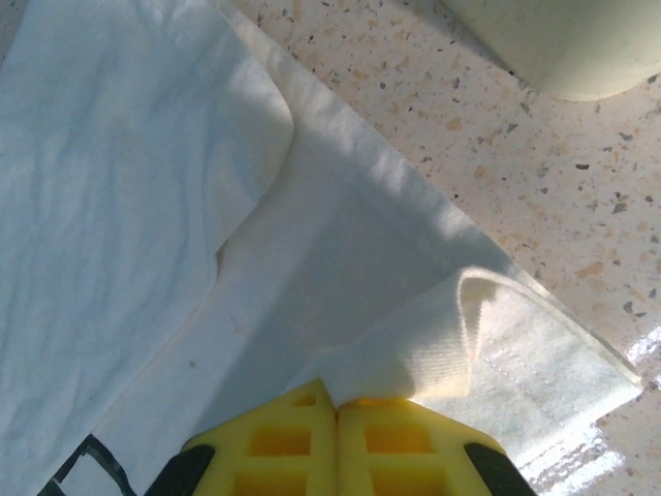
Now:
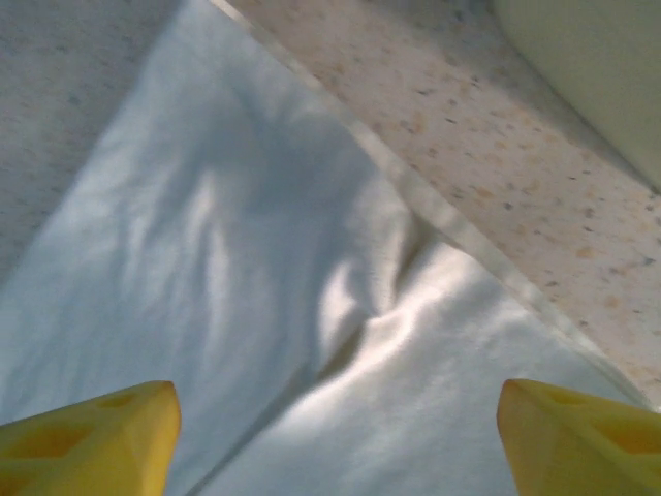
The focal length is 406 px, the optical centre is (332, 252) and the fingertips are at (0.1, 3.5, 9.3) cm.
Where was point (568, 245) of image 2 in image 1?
[439, 118]
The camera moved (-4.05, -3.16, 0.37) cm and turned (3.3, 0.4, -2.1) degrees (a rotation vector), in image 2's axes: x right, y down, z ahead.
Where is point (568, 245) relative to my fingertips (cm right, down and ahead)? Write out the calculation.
Same point in image 1: (439, 118)
Lens distortion: small
With the camera's turn undone = (439, 118) rotated by (-3.3, -0.4, 2.1) degrees = (439, 148)
Shift in x = 439 - 568 = -129 px
Pixels from centre = 439 - 332 = 107 px
Depth = (focal length · move right - pixels from centre · move ahead) / shift = (406 · (-4.05) - 107 · 0.37) / (-129) = (-1644.3 - 39.59) / (-129) = -1683.89 / (-129) = 13.1 cm
Right of the camera = (x - centre x) · depth / focal length = (568 - 332) · 13.1 / 406 = 7.6 cm
Down from the camera = (y - centre y) · depth / focal length = (245 - 252) · 13.1 / 406 = -0.2 cm
Offset = (right, down, depth) - fingertips = (7.6, -0.2, 13.1) - (0.1, 3.5, 9.3) = (7.5, -3.7, 3.8) cm
Would the fingertips close on that exact spot? no
